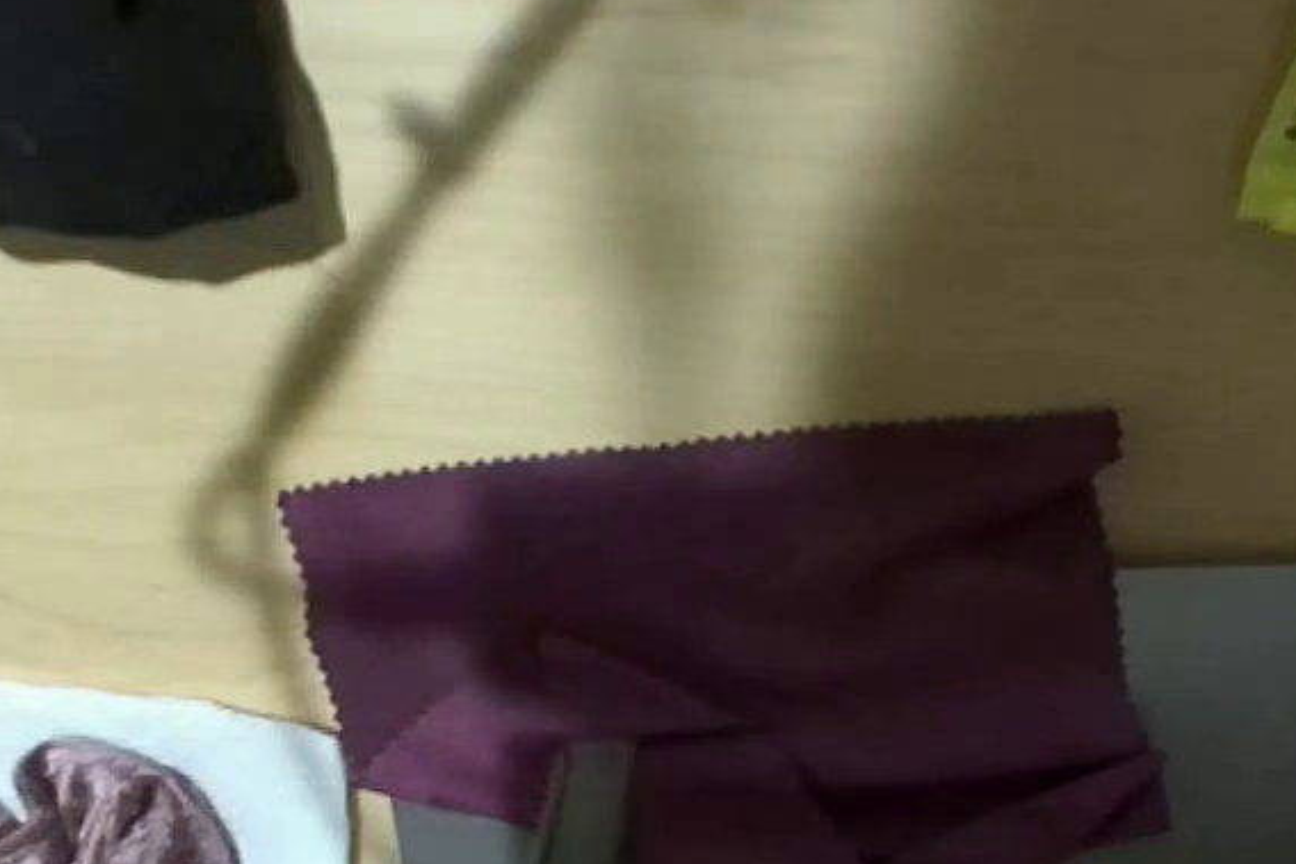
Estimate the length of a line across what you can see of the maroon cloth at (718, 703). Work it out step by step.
Physical span ~ 16.6 cm
Edge pixels: (343, 742), (1122, 663)
Span in the image = sqrt((1122 - 343)**2 + (742 - 663)**2) = 783 px
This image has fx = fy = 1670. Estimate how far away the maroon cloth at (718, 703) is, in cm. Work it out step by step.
Distance from the camera = focal length * physical span / span in the image = 1670 * 16.6 / 783 = 35.4 cm
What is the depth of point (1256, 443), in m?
0.33
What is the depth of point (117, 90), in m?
0.27
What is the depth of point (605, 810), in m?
0.14
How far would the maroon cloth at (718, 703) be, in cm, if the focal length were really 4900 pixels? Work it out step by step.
Distance from the camera = focal length * physical span / span in the image = 4900 * 16.6 / 783 = 103.9 cm
